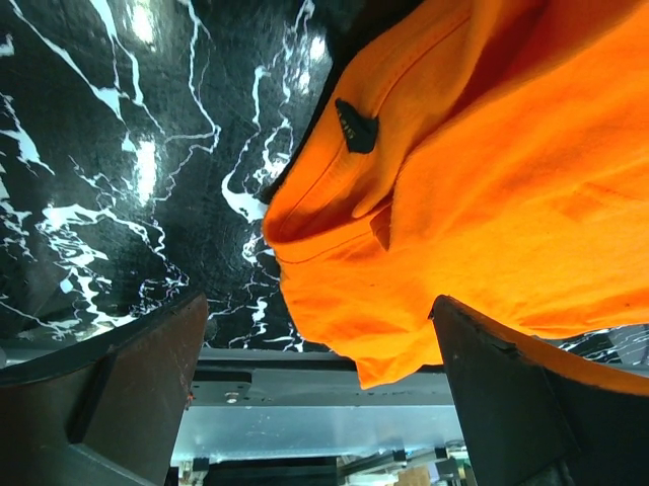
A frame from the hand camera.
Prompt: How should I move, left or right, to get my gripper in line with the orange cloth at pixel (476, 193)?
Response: Right.

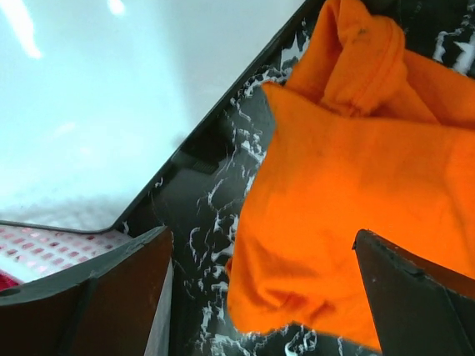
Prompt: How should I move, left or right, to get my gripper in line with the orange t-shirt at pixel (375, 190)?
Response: Right.

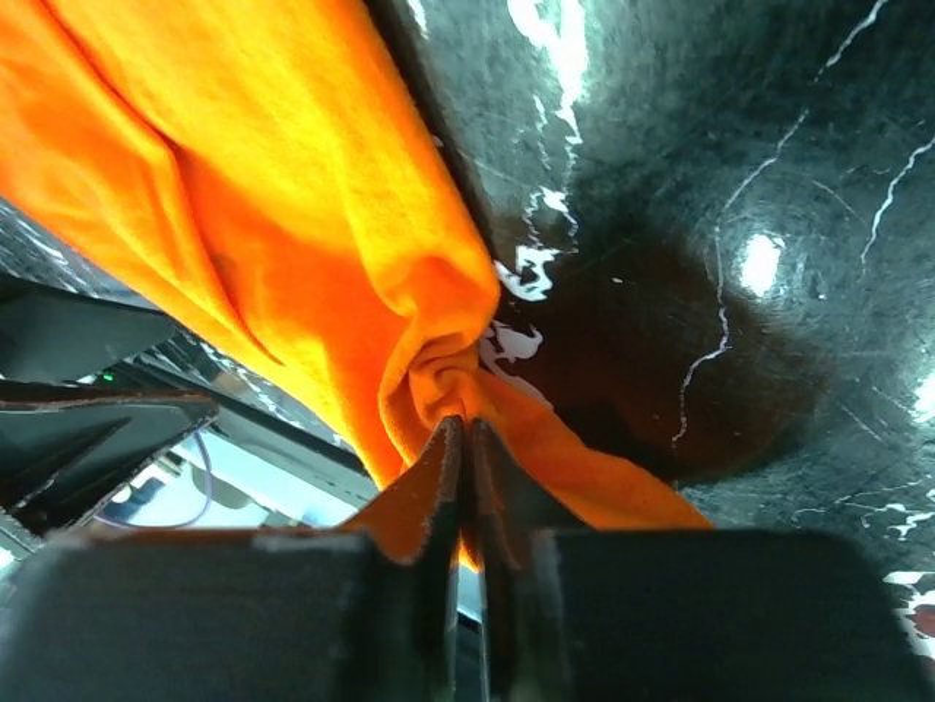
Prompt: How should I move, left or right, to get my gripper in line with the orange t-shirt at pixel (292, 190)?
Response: Left.

